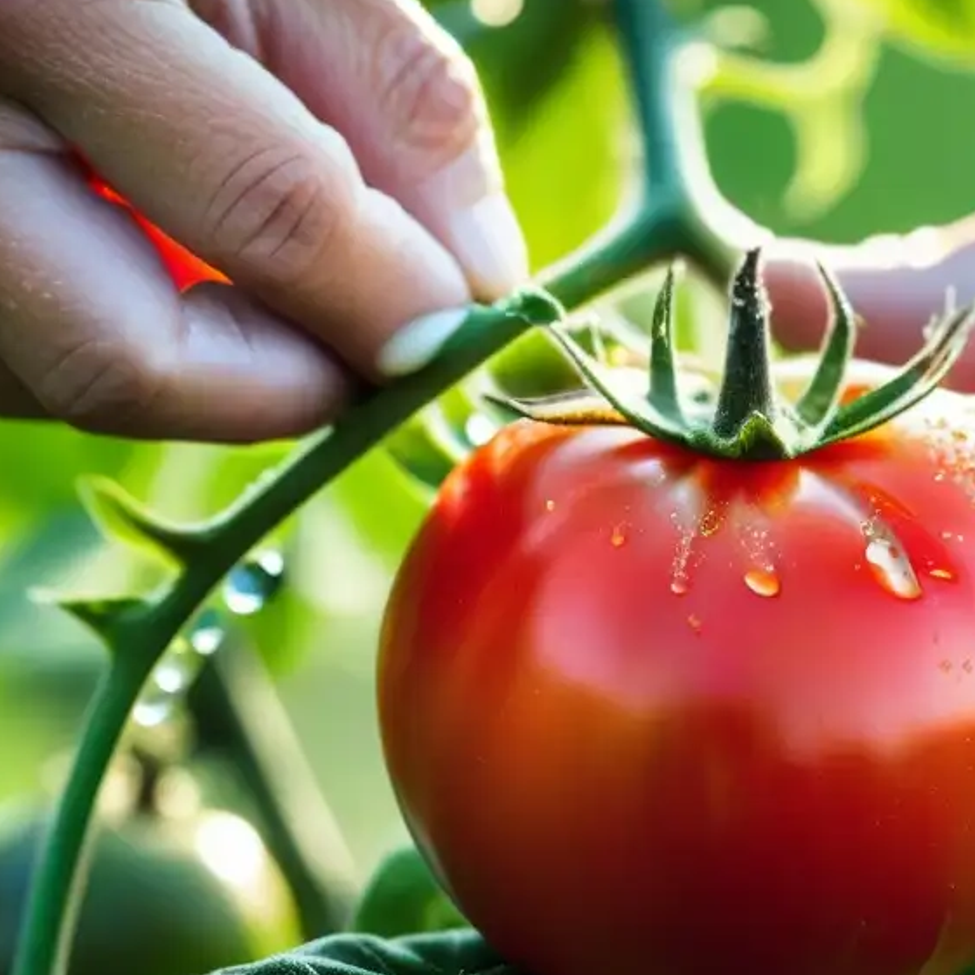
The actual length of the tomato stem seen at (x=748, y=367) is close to 2 cm.
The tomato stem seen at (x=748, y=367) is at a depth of 34 cm.
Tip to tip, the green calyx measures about 5 cm.
